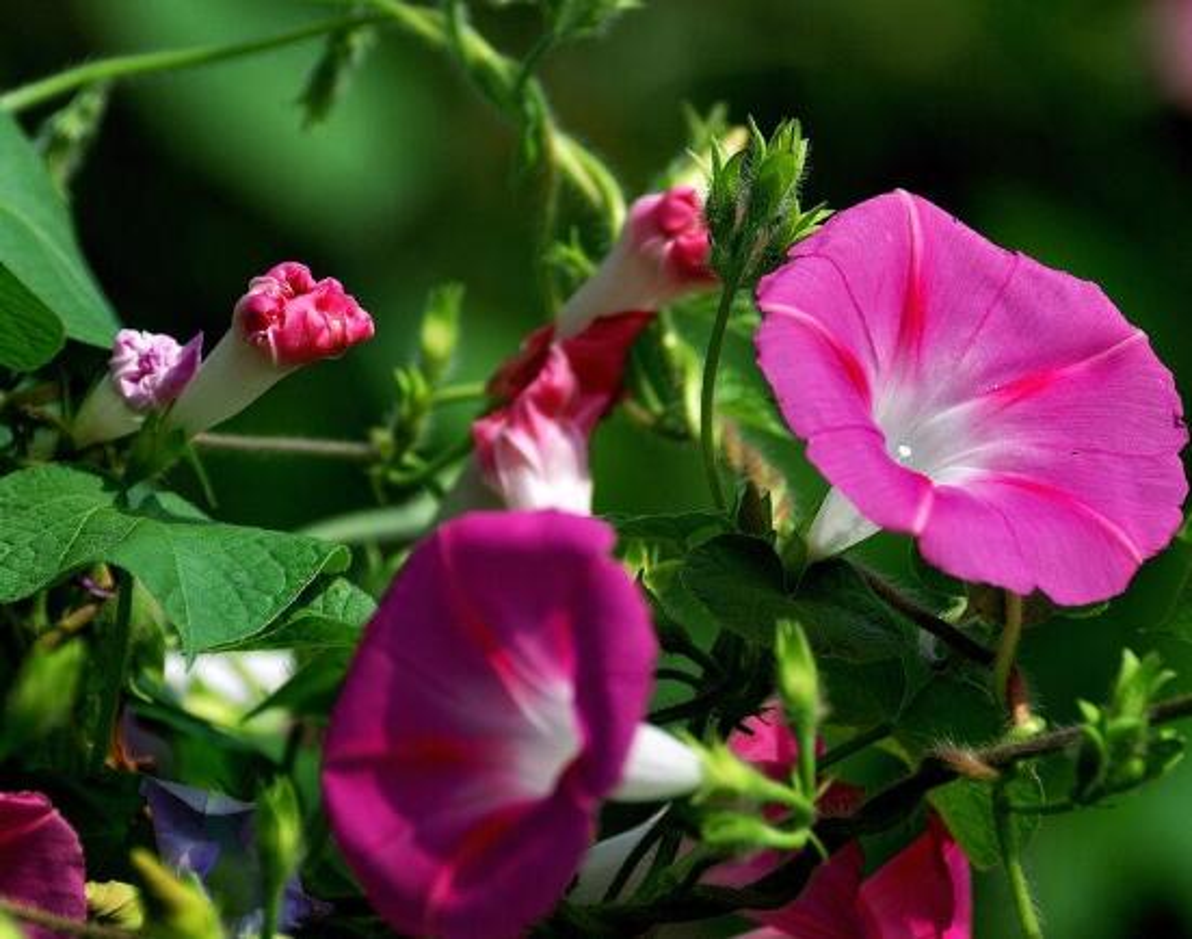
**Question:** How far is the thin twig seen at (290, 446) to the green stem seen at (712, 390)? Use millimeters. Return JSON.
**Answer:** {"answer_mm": 113}

